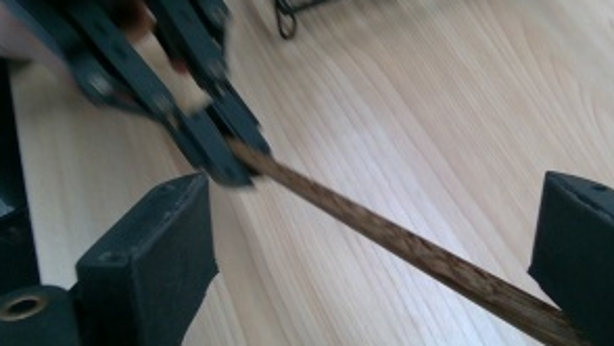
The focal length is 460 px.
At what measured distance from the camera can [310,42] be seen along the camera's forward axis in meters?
0.312

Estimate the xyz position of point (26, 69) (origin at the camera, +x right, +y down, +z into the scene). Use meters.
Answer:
(-0.195, -0.072, 0.326)

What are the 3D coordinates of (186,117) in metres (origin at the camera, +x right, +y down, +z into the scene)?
(-0.046, -0.021, 0.178)

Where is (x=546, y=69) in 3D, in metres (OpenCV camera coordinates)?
(0.154, -0.067, 0.283)

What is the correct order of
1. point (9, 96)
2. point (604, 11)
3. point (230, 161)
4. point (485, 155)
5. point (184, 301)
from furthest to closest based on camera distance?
1. point (9, 96)
2. point (604, 11)
3. point (485, 155)
4. point (230, 161)
5. point (184, 301)

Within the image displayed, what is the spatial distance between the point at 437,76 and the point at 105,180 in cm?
21.5

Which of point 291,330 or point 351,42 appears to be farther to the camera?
point 351,42

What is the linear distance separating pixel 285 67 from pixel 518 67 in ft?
0.501

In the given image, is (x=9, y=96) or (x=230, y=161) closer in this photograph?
(x=230, y=161)

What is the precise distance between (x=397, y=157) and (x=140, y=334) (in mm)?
212

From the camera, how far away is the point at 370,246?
240mm

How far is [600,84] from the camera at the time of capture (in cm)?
27.4

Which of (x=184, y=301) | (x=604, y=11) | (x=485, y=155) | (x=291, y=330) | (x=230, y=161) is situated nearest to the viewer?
(x=184, y=301)

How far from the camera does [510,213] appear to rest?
0.788 feet

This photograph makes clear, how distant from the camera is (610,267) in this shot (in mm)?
72

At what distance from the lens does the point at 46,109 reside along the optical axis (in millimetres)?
307

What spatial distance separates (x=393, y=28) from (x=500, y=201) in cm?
14.2

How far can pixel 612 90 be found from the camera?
271 mm

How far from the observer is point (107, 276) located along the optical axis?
6.6 centimetres

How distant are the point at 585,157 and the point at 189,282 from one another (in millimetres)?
248

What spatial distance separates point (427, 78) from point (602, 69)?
0.113 meters

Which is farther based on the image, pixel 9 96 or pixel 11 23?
pixel 9 96

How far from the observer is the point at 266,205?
0.845 ft
